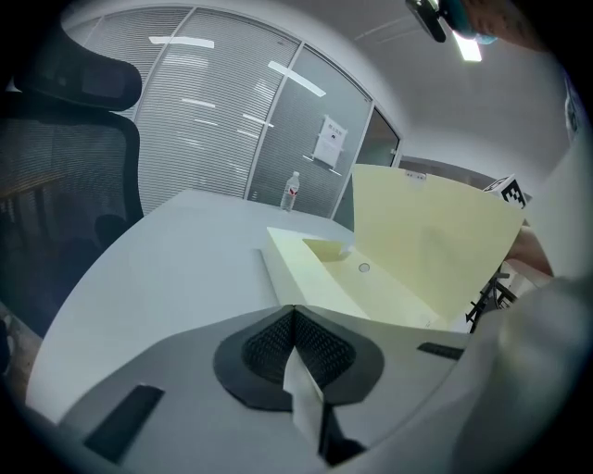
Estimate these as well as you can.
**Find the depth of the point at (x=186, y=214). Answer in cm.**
around 32.9 centimeters

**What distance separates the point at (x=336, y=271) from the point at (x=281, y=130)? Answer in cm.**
around 127.4 centimeters

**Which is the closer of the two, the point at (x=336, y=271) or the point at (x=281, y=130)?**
the point at (x=336, y=271)

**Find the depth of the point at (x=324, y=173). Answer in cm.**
around 142.0 centimeters

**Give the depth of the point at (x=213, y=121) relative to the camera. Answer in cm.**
around 78.2 centimeters

